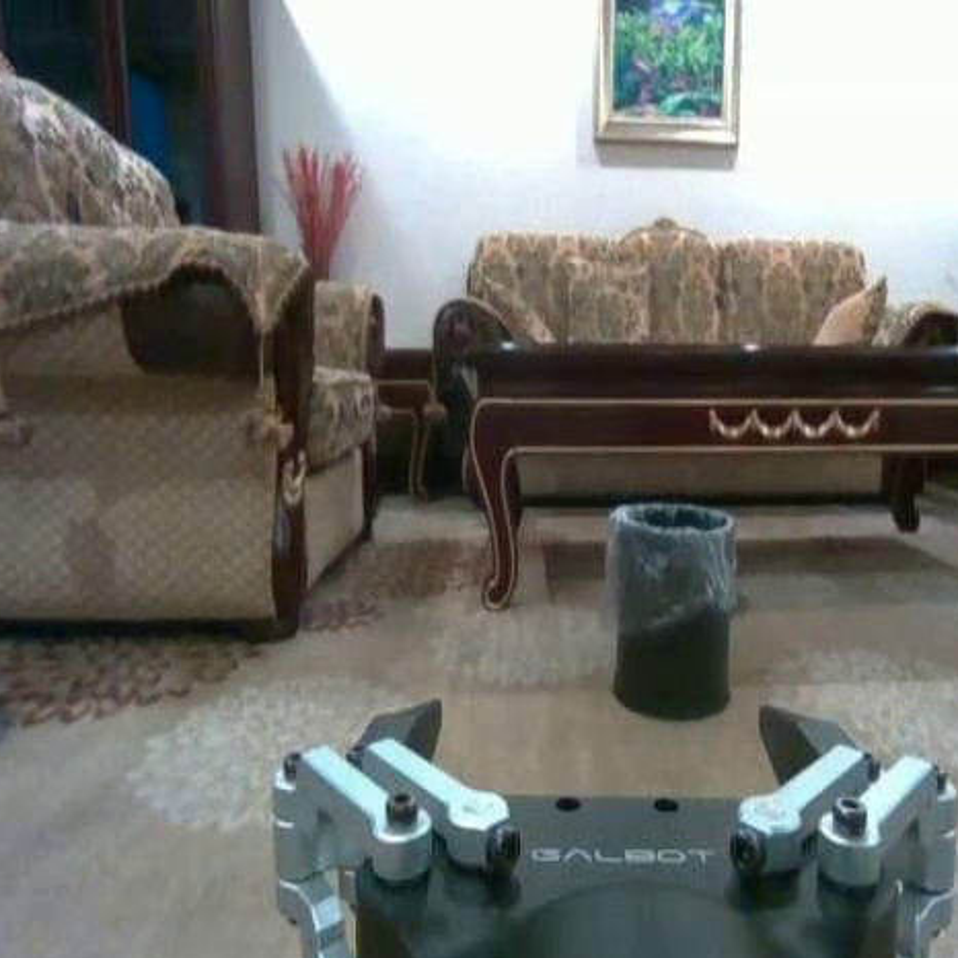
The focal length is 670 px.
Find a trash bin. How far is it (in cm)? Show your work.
Position in the image: (671, 556)
Endpoints: (615, 611), (730, 611)
Apparent size = 730 - 615 = 115 px
Physical size ≈ 20.5 cm
Depth = focal length × physical size / apparent size = 670 × 20.5 / 115 = 119.4 cm
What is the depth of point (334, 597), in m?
1.775
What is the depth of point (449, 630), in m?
1.558
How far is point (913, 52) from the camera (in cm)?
354.1
